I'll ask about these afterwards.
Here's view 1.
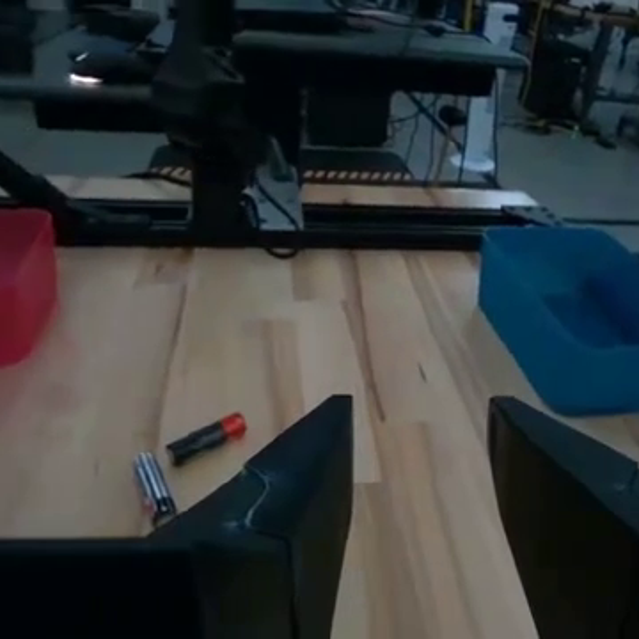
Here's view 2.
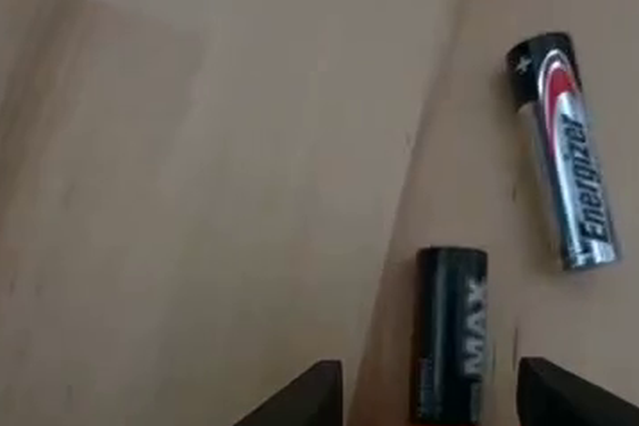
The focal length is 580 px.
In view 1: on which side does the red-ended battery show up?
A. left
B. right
A. left
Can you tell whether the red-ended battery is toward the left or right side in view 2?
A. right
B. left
A. right
